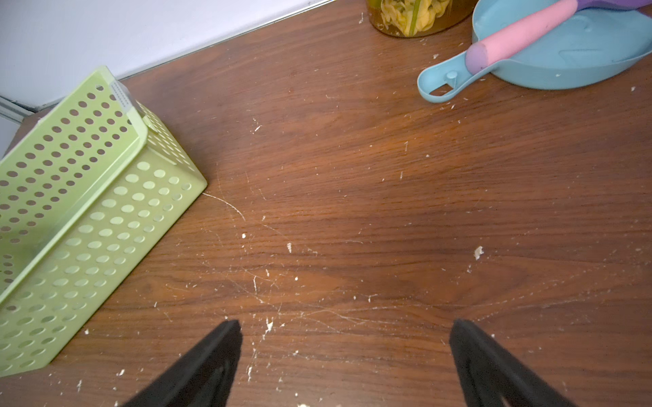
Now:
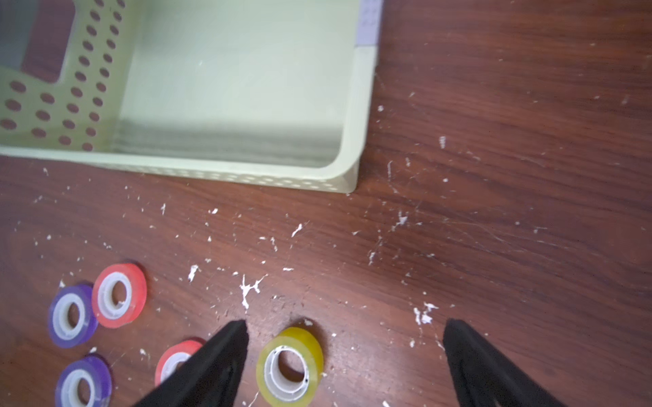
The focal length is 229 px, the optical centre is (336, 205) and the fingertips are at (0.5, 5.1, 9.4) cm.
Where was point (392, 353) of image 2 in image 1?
out of view
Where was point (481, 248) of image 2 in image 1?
[333, 331]
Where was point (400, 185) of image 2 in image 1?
[264, 294]
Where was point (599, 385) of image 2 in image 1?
out of view
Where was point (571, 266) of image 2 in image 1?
[402, 322]
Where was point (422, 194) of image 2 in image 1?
[281, 297]
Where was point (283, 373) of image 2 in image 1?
out of view
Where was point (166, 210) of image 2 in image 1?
[81, 386]
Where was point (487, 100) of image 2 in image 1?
[314, 205]
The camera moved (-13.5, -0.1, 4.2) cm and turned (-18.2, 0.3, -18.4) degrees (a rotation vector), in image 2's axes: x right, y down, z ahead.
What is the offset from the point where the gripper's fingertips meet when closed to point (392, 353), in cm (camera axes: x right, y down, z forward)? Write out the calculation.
Match in image 1: out of view, so can't triangulate
Depth by eye ≈ 17.4 cm
Right of the camera ≈ 4.2 cm
Down from the camera ≈ 10.6 cm
Offset = (right, down, depth) - fingertips = (4.2, 10.6, 17.4) - (0.5, 5.1, 9.4) = (3.7, 5.5, 8.0) cm
Between the fingers? no
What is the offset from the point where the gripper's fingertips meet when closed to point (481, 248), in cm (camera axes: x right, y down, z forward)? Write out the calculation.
Match in image 1: (333, 331)
Lens distortion: small
With the camera's turn undone = (333, 331) rotated by (18.2, -0.3, 18.4) degrees = (308, 243)
Parallax in x = 308 - 481 = -173 px
Pixels from centre = 308 - 336 = -28 px
Depth = (focal length × move right - pixels from centre × move ahead) / parallax = (229 × (-13.5) - (-28) × 4.2) / (-173) = (-3091.5 - (-117.6)) / (-173) = -2973.9 / (-173) = 17.2 cm
Right of the camera = (x - centre x) × depth / focal length = (481 - 336) × 17.2 / 229 = 10.9 cm
Down from the camera = (y - centre y) × depth / focal length = (248 - 205) × 17.2 / 229 = 3.2 cm
Offset = (right, down, depth) - fingertips = (10.9, 3.2, 17.2) - (0.5, 5.1, 9.4) = (10.4, -1.9, 7.8) cm
Between the fingers? no
